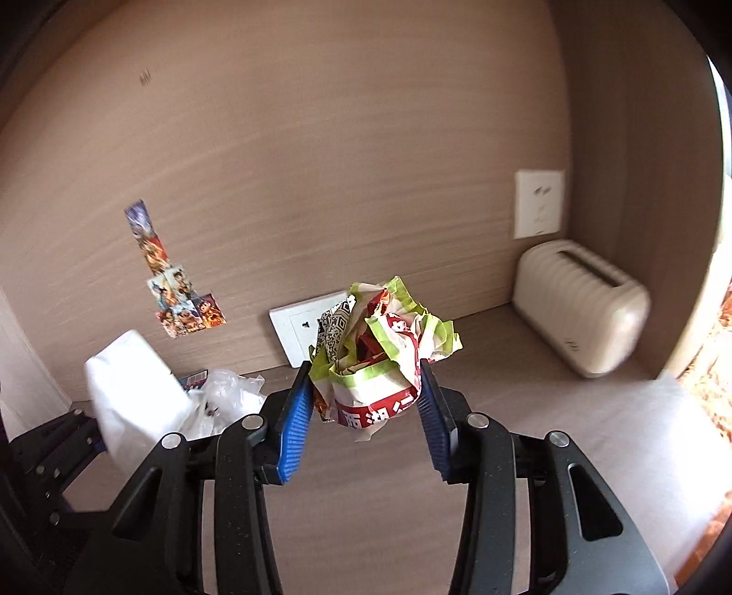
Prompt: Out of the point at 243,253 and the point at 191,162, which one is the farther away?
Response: the point at 243,253

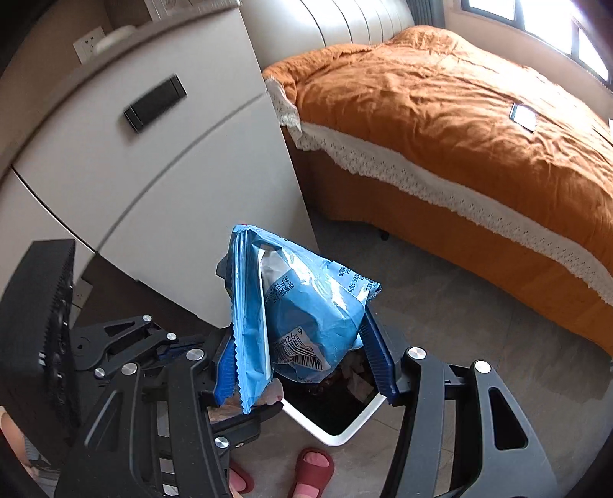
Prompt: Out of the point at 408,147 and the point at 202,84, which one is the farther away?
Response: the point at 408,147

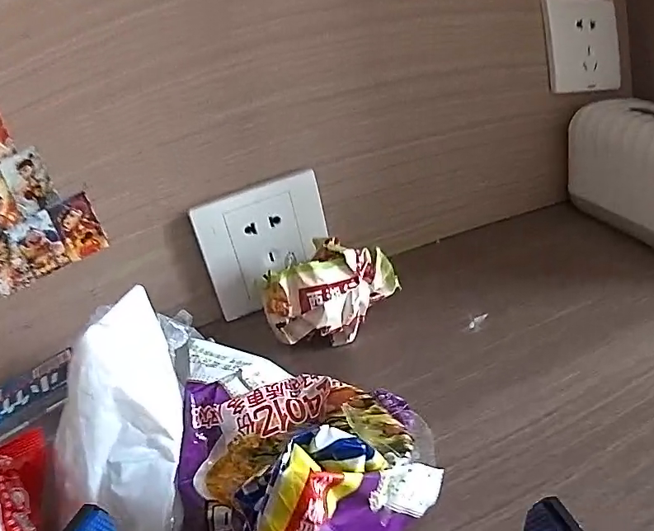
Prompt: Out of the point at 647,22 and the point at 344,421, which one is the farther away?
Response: the point at 647,22

